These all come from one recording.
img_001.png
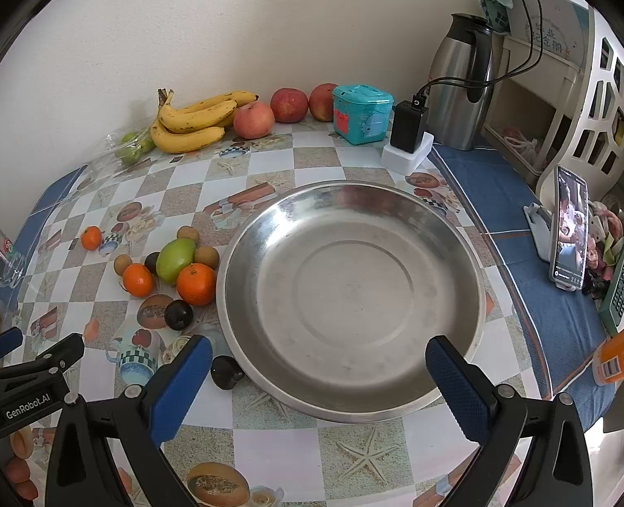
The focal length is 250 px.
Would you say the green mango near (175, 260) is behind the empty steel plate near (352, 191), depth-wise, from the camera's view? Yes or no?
no

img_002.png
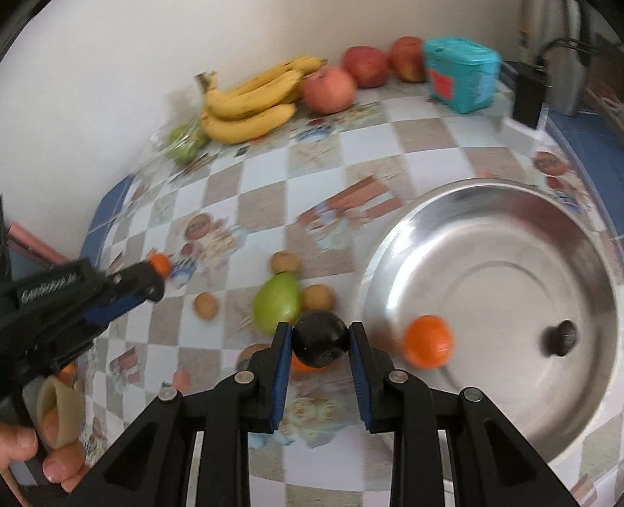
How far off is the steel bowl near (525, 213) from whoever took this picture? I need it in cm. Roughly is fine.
approx. 16 centimetres

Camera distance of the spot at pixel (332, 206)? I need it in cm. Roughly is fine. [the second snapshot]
approx. 25 centimetres

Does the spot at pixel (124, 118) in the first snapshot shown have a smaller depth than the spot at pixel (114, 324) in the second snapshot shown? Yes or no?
no

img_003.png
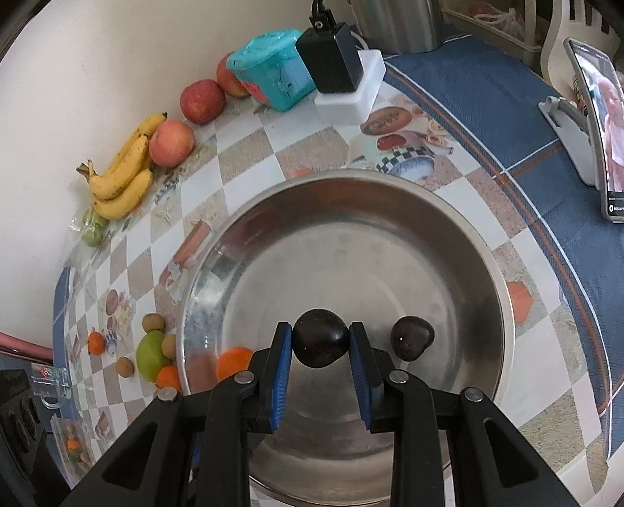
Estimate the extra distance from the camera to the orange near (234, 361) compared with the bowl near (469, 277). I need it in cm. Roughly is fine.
approx. 3 centimetres

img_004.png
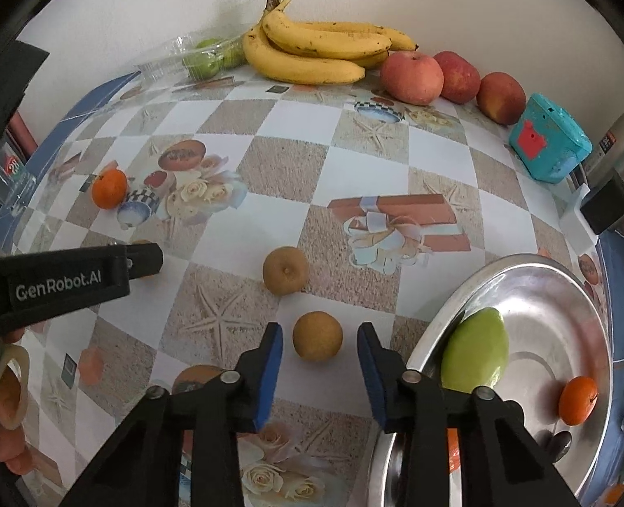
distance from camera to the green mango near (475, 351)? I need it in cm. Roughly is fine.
approx. 10 centimetres

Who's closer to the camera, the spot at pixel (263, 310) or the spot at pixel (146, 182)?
the spot at pixel (263, 310)

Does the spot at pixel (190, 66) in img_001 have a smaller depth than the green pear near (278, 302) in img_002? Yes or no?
no

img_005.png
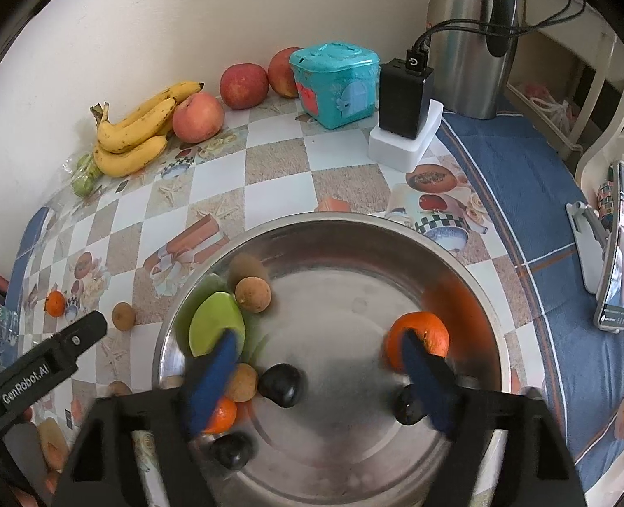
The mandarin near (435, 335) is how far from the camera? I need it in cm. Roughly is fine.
approx. 13 centimetres

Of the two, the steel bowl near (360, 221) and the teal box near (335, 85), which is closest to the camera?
the steel bowl

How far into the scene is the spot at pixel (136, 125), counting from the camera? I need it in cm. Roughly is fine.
approx. 26 centimetres

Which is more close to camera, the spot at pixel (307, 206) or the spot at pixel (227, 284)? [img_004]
the spot at pixel (227, 284)

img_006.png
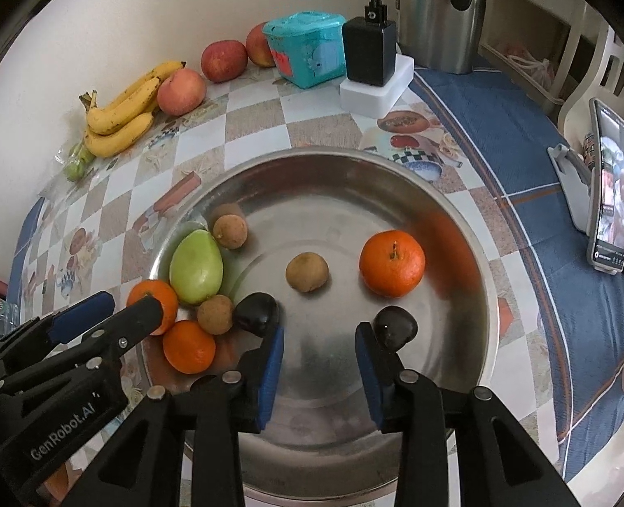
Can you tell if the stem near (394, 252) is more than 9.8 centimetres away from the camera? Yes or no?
yes

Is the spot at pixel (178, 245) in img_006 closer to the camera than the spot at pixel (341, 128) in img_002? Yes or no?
yes

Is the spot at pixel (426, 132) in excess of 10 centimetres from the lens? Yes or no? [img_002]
yes

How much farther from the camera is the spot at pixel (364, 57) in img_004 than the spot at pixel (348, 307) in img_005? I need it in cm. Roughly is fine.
5 centimetres

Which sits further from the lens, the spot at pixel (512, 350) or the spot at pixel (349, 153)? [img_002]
the spot at pixel (349, 153)

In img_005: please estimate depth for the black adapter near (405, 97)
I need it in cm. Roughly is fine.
approx. 17 centimetres

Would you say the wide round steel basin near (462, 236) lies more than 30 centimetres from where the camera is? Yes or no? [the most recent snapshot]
no

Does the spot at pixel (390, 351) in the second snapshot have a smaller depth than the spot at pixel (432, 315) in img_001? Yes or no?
yes

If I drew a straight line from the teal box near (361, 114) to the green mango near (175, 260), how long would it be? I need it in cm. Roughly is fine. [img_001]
approx. 32 centimetres

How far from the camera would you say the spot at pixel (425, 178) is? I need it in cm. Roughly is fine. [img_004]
approx. 18 centimetres

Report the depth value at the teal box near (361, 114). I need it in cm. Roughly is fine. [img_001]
approx. 33 centimetres

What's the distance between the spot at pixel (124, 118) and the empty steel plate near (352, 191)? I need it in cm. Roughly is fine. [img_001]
approx. 60 centimetres

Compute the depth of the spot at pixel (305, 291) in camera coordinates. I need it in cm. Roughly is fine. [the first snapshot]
approx. 23 centimetres

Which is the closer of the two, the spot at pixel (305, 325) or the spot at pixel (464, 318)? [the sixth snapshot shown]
the spot at pixel (464, 318)

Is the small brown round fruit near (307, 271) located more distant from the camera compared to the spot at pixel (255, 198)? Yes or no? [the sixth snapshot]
no

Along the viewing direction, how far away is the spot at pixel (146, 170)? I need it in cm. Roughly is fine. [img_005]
approx. 30 centimetres

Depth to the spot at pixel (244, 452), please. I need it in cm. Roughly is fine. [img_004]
approx. 10 centimetres

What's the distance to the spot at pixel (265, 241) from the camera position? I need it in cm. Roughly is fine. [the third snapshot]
approx. 21 centimetres

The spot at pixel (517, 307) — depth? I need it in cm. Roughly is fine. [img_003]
approx. 12 centimetres

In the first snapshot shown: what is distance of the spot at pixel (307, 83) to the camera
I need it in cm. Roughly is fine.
approx. 45 centimetres

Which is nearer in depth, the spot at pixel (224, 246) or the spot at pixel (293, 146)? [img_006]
the spot at pixel (224, 246)

